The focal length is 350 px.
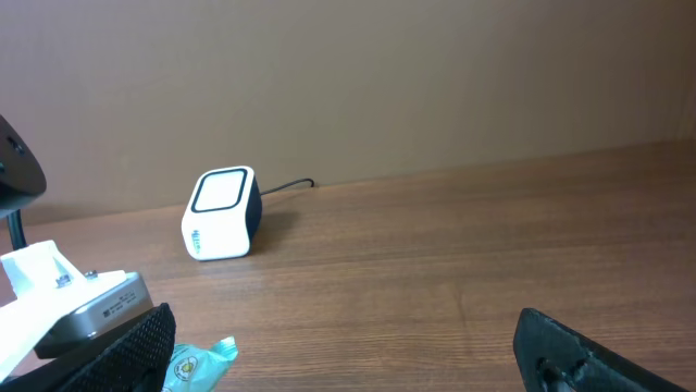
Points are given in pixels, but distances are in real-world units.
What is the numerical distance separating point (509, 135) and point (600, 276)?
0.303 meters

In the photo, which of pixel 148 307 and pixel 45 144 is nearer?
pixel 148 307

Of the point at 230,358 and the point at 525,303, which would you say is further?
the point at 525,303

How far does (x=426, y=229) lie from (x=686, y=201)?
1.017ft

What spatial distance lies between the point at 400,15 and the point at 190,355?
1.656ft

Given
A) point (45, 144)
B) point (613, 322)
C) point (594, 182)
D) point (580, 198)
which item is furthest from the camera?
point (45, 144)

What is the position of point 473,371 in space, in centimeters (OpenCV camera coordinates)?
(10.0, 13.7, 27.2)

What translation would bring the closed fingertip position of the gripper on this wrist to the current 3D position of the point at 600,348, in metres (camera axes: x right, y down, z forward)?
(0.051, -0.004, -0.026)

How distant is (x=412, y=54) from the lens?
537 millimetres

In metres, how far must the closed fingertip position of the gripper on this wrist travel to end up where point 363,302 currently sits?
0.277

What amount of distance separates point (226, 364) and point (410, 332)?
176 mm

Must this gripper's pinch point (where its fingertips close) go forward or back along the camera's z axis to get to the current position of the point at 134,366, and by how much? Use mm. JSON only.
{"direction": "back", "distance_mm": 17}

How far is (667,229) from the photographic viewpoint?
0.383 metres

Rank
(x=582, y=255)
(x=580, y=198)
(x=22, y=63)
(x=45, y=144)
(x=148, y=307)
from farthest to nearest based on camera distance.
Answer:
(x=45, y=144) > (x=22, y=63) > (x=580, y=198) > (x=582, y=255) > (x=148, y=307)

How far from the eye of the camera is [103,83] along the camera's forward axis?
1.914 ft

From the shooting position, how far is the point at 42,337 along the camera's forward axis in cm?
15.4

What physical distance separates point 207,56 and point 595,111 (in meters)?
0.625

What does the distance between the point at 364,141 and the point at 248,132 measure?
0.659 ft

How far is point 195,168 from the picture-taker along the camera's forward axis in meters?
0.644

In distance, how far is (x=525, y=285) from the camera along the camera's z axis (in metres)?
0.343

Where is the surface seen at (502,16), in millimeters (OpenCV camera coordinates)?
(229, -258, 507)

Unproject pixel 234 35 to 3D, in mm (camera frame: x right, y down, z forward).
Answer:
(-170, -245, 540)

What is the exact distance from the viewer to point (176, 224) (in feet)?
1.958

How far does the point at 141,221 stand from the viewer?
0.630 meters

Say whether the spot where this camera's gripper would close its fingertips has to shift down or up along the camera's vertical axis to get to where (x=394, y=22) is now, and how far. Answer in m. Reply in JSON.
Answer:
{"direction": "up", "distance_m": 0.289}

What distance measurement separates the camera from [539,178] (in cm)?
53.4

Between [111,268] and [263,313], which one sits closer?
[263,313]
